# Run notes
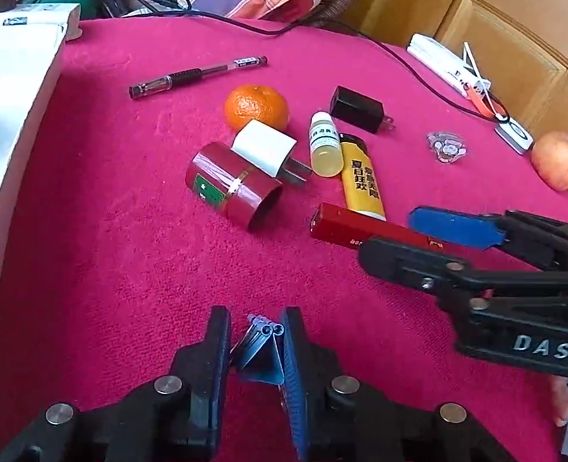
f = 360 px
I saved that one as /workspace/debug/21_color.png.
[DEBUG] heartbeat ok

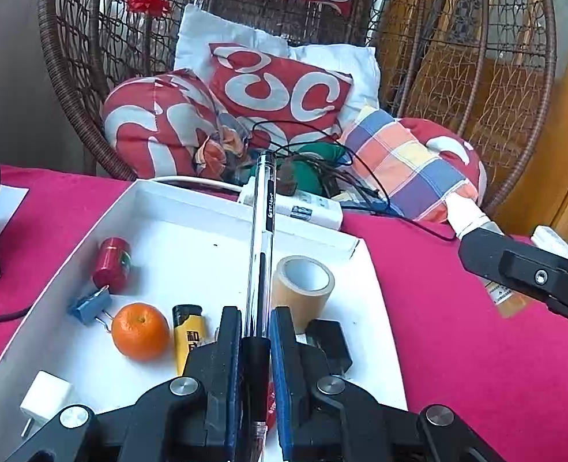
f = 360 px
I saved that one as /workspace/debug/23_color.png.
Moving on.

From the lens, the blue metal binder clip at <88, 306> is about 8.9 in away.
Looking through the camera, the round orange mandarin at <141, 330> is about 8.3 in away.
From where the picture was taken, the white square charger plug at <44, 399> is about 5.8 in away.
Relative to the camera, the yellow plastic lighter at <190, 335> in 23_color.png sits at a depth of 9.4 in.
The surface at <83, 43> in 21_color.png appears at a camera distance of 9.7 in.
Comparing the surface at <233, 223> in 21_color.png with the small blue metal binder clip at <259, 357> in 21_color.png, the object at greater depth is the surface at <233, 223> in 21_color.png.
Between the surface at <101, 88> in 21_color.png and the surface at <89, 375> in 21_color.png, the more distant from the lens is the surface at <101, 88> in 21_color.png.
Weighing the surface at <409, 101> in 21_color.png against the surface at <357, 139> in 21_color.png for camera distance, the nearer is the surface at <357, 139> in 21_color.png.
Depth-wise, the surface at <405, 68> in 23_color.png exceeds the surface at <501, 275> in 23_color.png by 30.7 in.
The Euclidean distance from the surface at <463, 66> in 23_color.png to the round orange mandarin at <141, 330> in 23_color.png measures 36.9 in.
